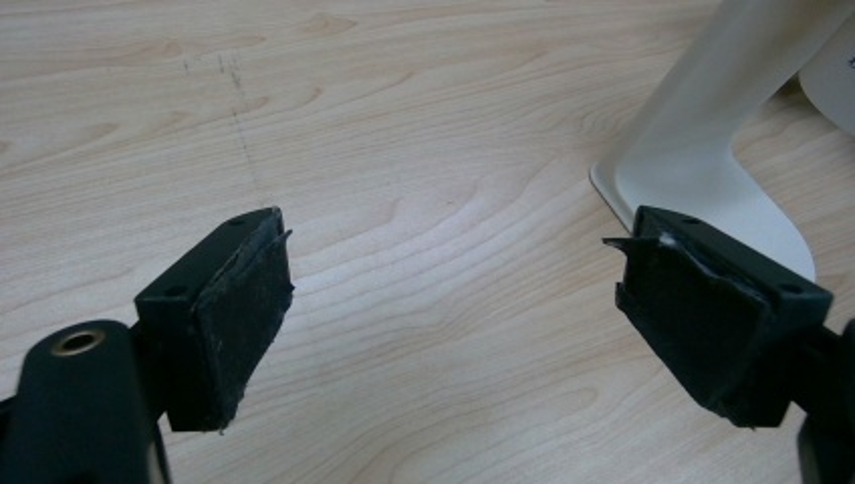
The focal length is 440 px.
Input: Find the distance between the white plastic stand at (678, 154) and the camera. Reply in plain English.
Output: Looks like 267 mm.
